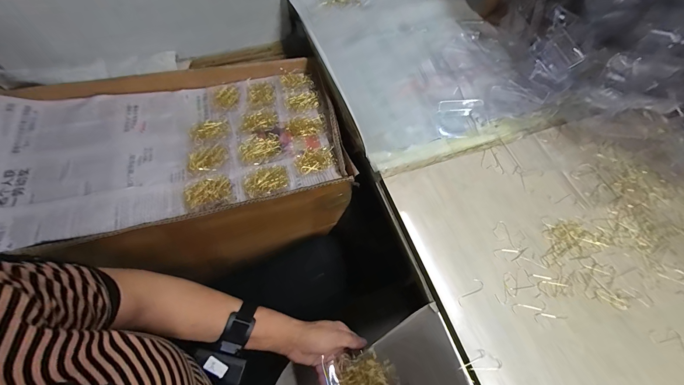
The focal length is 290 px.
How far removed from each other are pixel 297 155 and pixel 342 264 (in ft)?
0.951

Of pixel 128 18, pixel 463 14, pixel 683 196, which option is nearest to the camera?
pixel 683 196

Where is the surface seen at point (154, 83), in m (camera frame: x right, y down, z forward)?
(-0.359, -0.209, 0.551)

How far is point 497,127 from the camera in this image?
48.5cm

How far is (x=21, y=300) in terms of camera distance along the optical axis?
199 mm

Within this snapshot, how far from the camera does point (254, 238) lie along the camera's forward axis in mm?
519

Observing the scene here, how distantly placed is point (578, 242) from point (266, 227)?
18.22 inches

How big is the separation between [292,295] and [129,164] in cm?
39.9

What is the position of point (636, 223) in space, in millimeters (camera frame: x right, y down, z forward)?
(413, 43, 403)

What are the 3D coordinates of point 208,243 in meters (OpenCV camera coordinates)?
(-0.223, 0.086, 0.480)

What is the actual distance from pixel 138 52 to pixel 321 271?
608mm

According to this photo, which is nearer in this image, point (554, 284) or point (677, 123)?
point (554, 284)

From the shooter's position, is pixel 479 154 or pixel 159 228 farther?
pixel 479 154

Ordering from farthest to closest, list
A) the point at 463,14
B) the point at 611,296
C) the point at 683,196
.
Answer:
the point at 463,14 → the point at 683,196 → the point at 611,296

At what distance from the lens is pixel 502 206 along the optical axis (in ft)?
1.350

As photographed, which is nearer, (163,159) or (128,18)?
(163,159)

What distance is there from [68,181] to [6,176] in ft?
0.301

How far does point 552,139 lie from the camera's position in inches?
18.61

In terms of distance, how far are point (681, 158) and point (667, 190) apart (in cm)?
5.6

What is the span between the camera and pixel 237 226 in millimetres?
465

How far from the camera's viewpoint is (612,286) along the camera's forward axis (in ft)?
1.184

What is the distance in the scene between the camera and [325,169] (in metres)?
0.473

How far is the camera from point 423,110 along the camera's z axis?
49.3 centimetres
